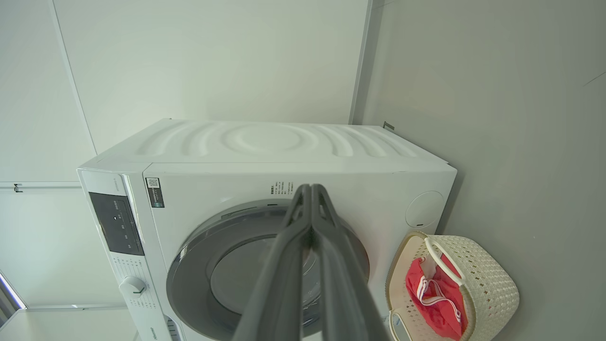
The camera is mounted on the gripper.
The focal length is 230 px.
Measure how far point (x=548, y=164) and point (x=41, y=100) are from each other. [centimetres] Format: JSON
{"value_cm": 120.2}

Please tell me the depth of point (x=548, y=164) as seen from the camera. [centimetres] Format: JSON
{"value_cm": 30.0}

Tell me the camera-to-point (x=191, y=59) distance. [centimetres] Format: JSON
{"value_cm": 68.1}

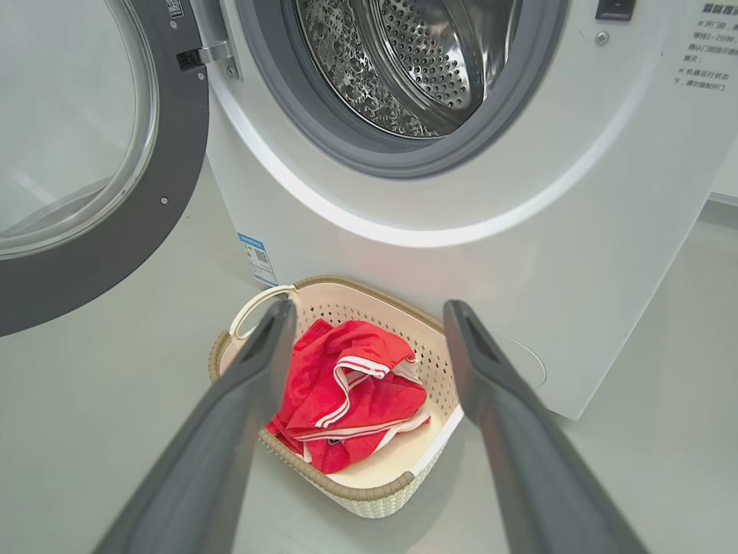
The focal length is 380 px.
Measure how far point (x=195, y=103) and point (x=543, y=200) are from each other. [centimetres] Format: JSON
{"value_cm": 35.8}

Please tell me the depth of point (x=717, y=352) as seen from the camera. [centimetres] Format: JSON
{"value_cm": 54.1}

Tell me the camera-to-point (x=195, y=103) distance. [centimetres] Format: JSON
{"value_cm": 39.2}

